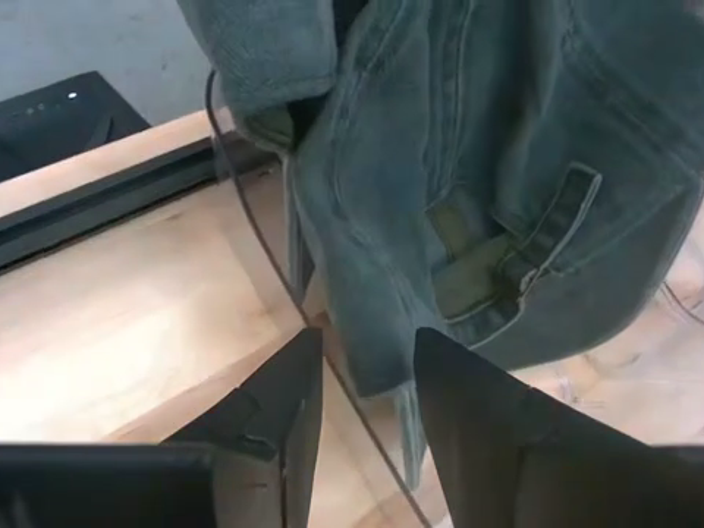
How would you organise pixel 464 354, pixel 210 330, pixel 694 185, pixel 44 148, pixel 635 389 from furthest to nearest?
1. pixel 44 148
2. pixel 635 389
3. pixel 210 330
4. pixel 694 185
5. pixel 464 354

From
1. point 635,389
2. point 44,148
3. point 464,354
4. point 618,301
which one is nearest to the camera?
point 464,354

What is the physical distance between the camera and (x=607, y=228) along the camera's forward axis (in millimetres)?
194

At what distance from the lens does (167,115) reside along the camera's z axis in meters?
1.13

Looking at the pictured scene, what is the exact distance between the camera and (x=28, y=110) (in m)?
0.58

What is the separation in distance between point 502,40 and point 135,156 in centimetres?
19.4

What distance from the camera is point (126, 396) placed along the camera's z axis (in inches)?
9.05

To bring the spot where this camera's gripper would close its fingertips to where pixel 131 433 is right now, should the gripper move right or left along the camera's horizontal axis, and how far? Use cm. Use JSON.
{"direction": "left", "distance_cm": 11.3}

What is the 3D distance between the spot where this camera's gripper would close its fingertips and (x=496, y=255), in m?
0.12

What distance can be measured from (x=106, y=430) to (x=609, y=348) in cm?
31.2

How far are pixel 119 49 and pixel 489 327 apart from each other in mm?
1256

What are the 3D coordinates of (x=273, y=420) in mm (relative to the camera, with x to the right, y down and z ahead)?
(-11, 21, 63)

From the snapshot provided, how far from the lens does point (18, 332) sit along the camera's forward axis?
0.22 m

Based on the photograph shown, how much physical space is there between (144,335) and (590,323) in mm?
216

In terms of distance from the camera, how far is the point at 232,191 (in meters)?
0.27

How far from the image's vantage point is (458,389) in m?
0.08

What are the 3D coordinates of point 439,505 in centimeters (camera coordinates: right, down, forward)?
(4.8, 13.4, 26.4)

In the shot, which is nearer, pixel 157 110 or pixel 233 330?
pixel 233 330

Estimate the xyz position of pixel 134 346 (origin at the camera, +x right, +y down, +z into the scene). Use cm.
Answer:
(-11.1, 4.2, 23.6)

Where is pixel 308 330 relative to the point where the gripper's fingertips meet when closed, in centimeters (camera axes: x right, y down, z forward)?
(-1.4, -0.6, -0.6)

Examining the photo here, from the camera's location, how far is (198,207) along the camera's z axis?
26.4 centimetres

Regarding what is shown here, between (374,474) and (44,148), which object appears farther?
(44,148)

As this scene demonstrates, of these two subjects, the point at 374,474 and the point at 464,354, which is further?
the point at 374,474

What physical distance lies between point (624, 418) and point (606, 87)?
23.1 cm

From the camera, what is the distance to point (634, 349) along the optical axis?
33.4 cm

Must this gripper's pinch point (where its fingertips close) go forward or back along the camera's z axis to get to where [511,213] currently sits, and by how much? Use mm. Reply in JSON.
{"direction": "forward", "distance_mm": 98}

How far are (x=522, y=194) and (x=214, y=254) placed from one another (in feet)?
0.53
